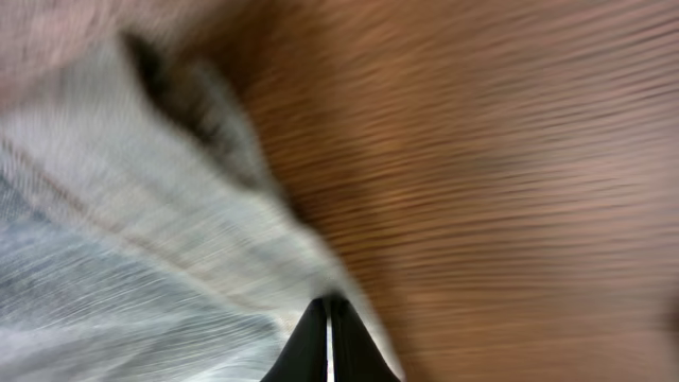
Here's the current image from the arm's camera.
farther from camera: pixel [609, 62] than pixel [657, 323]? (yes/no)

No.

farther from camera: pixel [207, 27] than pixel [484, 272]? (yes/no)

No.

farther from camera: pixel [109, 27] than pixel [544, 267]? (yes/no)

No.

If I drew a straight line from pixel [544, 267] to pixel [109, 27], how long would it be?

12.8 centimetres.

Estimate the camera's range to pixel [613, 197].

8.6 centimetres.

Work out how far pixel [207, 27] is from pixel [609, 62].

8.3 centimetres.

